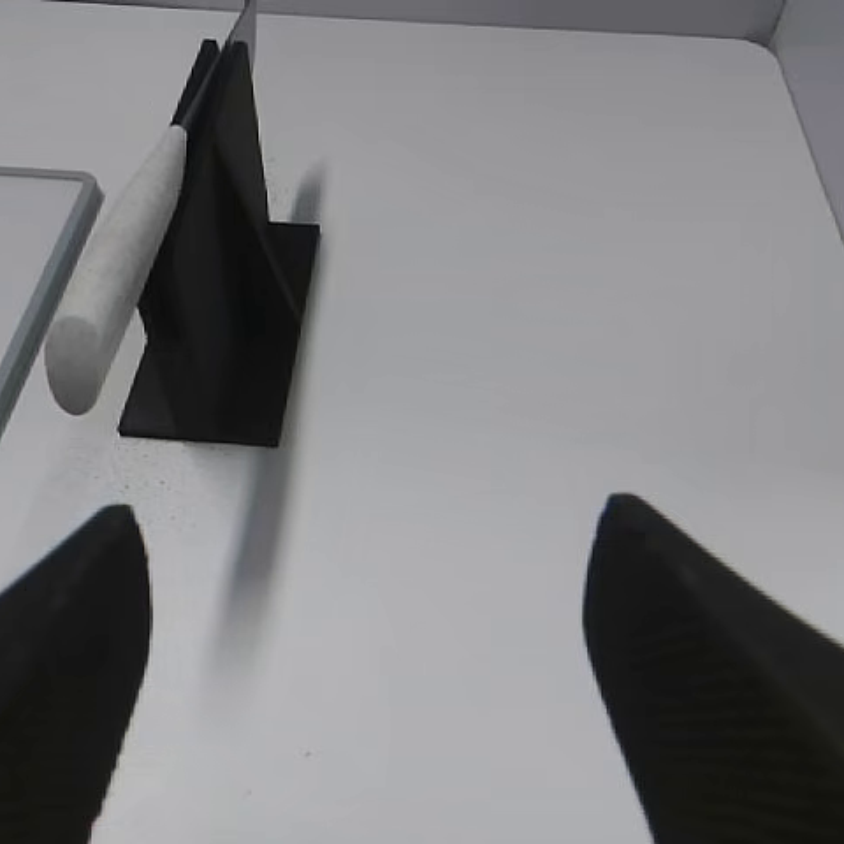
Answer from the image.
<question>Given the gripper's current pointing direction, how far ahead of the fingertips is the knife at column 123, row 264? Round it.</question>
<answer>Around 18 centimetres to go.</answer>
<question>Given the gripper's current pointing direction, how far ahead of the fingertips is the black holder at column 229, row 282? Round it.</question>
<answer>Around 29 centimetres to go.</answer>
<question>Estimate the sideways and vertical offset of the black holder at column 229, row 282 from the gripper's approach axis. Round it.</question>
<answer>It's 6 centimetres left and 5 centimetres down in the gripper's frame.</answer>
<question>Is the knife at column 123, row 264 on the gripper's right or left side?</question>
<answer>I'm going with left.</answer>
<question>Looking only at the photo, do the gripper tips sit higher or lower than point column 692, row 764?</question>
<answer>In the photo, the gripper tips appear higher than point column 692, row 764.</answer>
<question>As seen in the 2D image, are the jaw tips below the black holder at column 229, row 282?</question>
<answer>Yes.</answer>
